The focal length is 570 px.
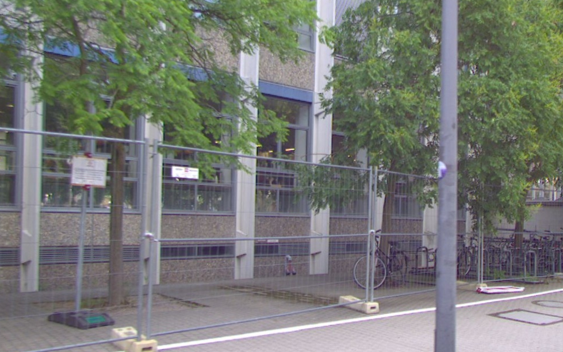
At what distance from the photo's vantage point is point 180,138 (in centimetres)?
688

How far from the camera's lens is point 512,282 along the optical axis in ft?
38.0

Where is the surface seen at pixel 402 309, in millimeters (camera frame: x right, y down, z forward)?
(1748, 1851, 7984)

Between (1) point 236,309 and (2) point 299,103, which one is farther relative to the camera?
(2) point 299,103

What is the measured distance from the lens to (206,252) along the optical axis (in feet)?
57.8

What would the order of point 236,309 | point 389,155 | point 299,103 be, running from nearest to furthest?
point 236,309, point 389,155, point 299,103

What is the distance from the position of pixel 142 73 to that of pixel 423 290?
6494 millimetres

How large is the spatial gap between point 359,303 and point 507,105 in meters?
3.86

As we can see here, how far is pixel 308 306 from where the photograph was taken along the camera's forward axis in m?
8.19

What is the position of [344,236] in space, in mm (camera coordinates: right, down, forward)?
(2103, 1884, 18455)

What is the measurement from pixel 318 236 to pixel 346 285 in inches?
176

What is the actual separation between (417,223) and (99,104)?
16216 millimetres

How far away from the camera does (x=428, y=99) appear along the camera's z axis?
29.8 feet

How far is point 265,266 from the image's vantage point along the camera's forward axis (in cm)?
1662

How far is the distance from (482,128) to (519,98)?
92cm

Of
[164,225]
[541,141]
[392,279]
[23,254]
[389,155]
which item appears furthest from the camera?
[164,225]

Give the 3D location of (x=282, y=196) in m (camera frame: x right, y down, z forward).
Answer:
(0.06, 0.62, 17.32)

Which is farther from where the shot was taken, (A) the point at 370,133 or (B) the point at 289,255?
(B) the point at 289,255

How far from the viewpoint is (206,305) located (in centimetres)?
842

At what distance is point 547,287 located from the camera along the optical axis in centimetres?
1054

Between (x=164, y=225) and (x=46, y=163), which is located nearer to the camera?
(x=164, y=225)

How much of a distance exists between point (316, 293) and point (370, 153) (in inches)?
101

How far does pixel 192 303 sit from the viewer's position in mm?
8796
